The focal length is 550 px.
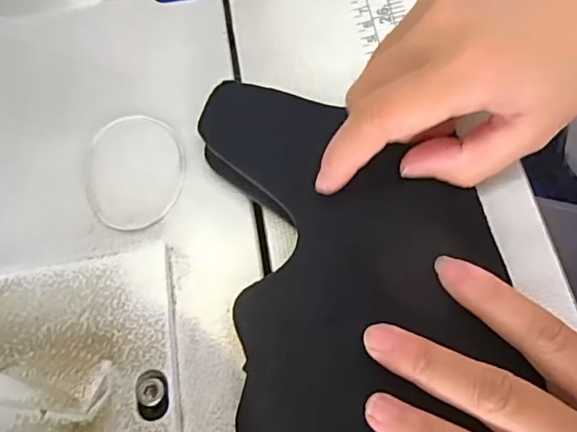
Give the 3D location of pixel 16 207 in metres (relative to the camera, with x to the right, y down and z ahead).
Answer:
(-0.124, -0.004, 0.259)

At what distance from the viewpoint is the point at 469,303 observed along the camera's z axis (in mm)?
197

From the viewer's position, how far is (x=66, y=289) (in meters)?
0.230

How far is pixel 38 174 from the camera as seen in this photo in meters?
0.265

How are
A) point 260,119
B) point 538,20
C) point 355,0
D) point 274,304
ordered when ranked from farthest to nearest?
point 355,0 > point 260,119 > point 274,304 > point 538,20

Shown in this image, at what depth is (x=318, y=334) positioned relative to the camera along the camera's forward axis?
0.715 ft

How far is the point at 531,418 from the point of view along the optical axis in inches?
6.66

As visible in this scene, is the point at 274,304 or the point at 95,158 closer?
the point at 274,304

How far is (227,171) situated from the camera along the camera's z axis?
0.825 ft

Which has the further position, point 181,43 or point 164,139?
point 181,43

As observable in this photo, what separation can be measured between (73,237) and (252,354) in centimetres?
9.9

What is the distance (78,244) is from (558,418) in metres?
0.202

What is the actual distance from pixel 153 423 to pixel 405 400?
93 millimetres

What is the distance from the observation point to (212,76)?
27.9 cm

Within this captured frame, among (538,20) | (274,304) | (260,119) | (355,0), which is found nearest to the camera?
(538,20)

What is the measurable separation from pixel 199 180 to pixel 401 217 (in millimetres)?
94

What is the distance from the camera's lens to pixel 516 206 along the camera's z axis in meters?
0.227

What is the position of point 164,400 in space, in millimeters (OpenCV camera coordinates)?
(-46, 70, 208)

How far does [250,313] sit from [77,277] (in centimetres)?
7.4

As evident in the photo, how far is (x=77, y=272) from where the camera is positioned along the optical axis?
0.234 meters

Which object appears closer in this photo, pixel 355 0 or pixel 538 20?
pixel 538 20

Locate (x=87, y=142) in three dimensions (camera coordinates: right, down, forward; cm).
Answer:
(-9.6, -3.5, 27.0)

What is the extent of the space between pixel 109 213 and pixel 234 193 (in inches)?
2.26
